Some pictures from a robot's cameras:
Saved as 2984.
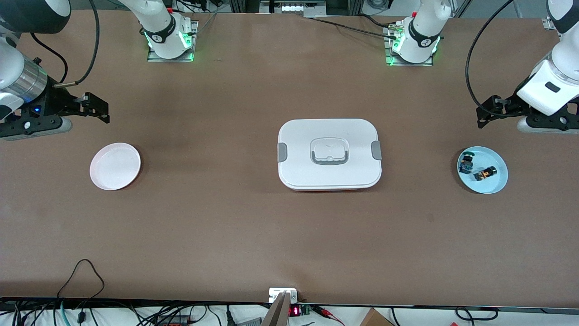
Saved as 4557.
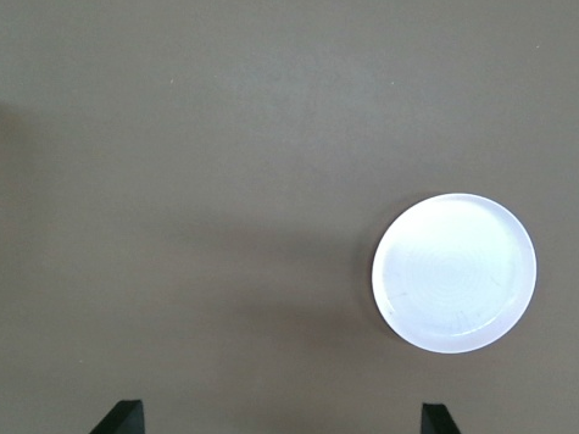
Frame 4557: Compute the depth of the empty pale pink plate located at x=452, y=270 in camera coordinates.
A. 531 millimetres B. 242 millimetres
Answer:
A
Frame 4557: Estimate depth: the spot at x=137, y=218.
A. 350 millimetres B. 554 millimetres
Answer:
B
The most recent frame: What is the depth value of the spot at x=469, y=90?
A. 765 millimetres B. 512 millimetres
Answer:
B
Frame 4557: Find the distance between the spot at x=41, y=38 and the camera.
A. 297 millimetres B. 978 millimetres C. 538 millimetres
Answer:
C
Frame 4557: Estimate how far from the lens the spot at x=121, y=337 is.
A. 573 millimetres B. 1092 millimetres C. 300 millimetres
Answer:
A
